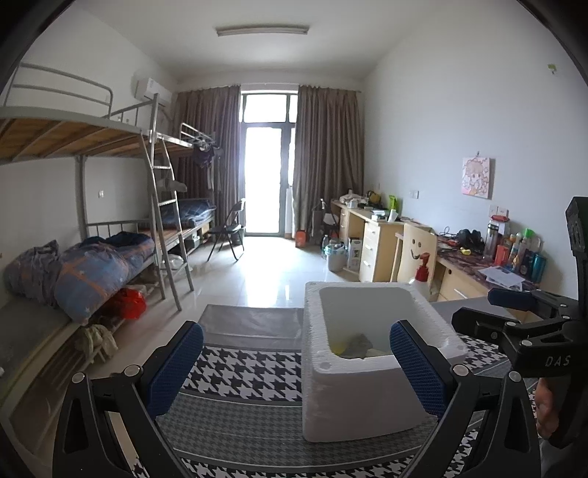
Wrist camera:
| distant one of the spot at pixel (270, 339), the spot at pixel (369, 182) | The spot at pixel (369, 182) |
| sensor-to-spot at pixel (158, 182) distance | 1.63 metres |
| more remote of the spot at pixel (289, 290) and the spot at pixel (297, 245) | The spot at pixel (297, 245) |
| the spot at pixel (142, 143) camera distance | 1.24 metres |
